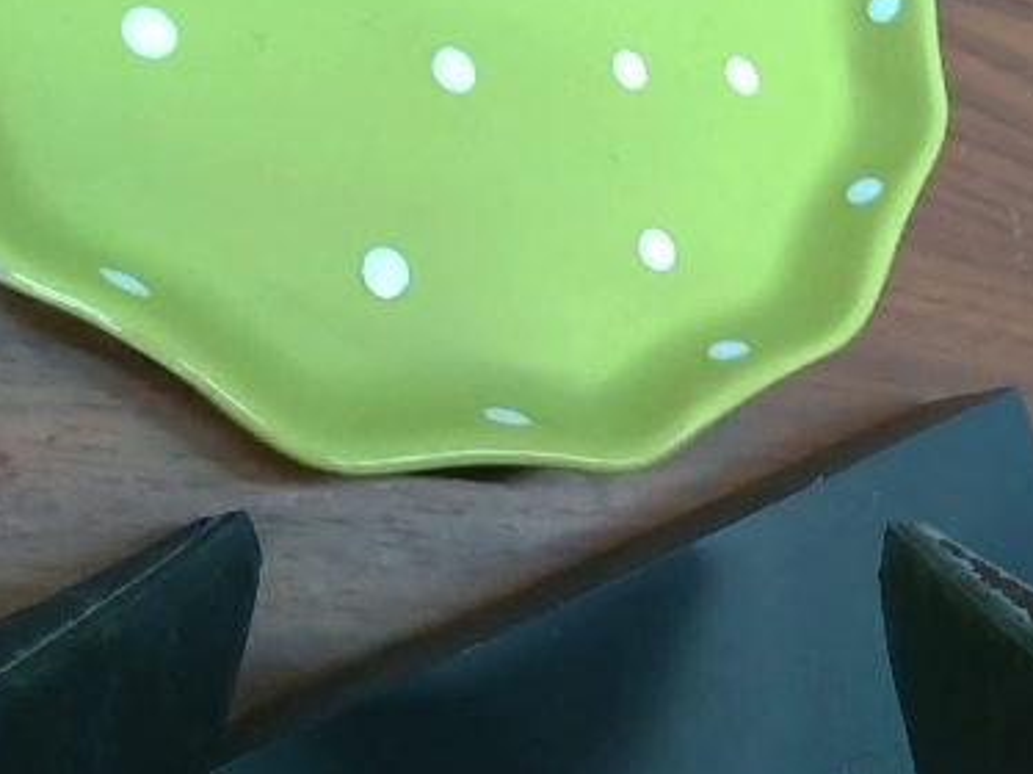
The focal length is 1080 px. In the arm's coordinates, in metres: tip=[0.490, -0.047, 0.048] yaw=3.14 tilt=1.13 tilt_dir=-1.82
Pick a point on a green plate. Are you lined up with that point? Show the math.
Green plate: at (446, 70)
Going straight down, the gripper lands at: (478, 560)
Error right in the image ≈ -0.012 m
Error up in the image ≈ 0.080 m
Image right, in the arm's axes = (cos(yaw), sin(yaw)) = (cos(3.14), sin(3.14)) = (-1.000, 0.002)
Image up, in the arm's axes = (-sin(yaw), cos(yaw)) = (-0.002, -1.000)
Move = error right × image right + error up × image up = -0.012 × (-1.000, 0.002) + 0.080 × (-0.002, -1.000) = (0.012, -0.080) m
Goal = tip + move = (0.490, -0.047) + (0.012, -0.080) = (0.502, -0.127) m
Distance to move = √(0.012² + (-0.080)²) = 0.081 m
Lined up (within 0.02 m)? 0.081 ≥ 0.02, so no
